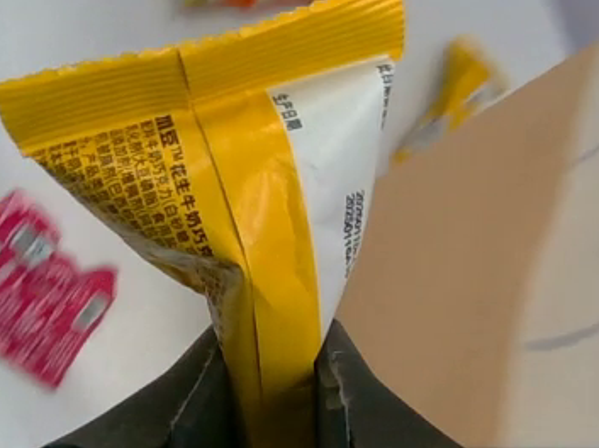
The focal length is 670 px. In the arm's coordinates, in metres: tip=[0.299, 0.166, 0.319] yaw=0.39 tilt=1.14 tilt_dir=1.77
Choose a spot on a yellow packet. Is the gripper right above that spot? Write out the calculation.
Yellow packet: at (223, 153)
Spot straight below the gripper: (279, 335)
Error right in the picture ≈ -0.026 m
Error up in the picture ≈ 0.023 m
Picture right, in the arm's axes = (cos(yaw), sin(yaw)) = (cos(0.39), sin(0.39)) = (0.925, 0.380)
Picture up, in the arm's axes = (-sin(yaw), cos(yaw)) = (-0.380, 0.925)
Move = error right * picture right + error up * picture up = -0.026 * (0.925, 0.380) + 0.023 * (-0.380, 0.925) = (-0.033, 0.011) m
Goal = tip + move = (0.299, 0.166) + (-0.033, 0.011) = (0.266, 0.177) m
Distance to move = sqrt((-0.033)^2 + 0.011^2) = 0.035 m
Lined up (within 0.02 m)? 0.035 >= 0.02, so no
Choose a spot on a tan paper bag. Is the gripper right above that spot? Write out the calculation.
Tan paper bag: at (562, 272)
Spot straight below the gripper: (279, 335)
Error right in the picture ≈ 0.125 m
Error up in the picture ≈ 0.032 m
Picture right, in the arm's axes = (cos(yaw), sin(yaw)) = (cos(0.39), sin(0.39)) = (0.925, 0.380)
Picture up, in the arm's axes = (-sin(yaw), cos(yaw)) = (-0.380, 0.925)
Move = error right * picture right + error up * picture up = 0.125 * (0.925, 0.380) + 0.032 * (-0.380, 0.925) = (0.103, 0.077) m
Goal = tip + move = (0.299, 0.166) + (0.103, 0.077) = (0.402, 0.243) m
Distance to move = sqrt(0.103^2 + 0.077^2) = 0.129 m
Lined up (within 0.02 m)? 0.129 >= 0.02, so no
